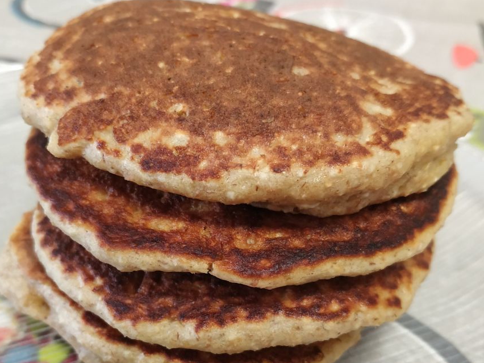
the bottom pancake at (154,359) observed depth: 199 mm
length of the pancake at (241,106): 102 mm
